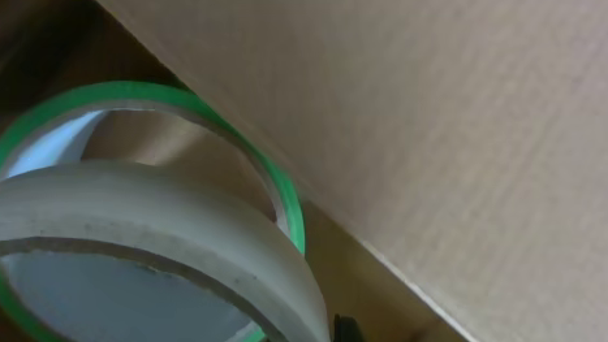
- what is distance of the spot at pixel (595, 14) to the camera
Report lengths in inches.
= 3.5
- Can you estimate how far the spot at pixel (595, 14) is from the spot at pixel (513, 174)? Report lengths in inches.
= 1.5
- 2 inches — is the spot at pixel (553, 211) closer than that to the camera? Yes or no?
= no
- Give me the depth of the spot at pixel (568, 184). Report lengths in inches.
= 3.7
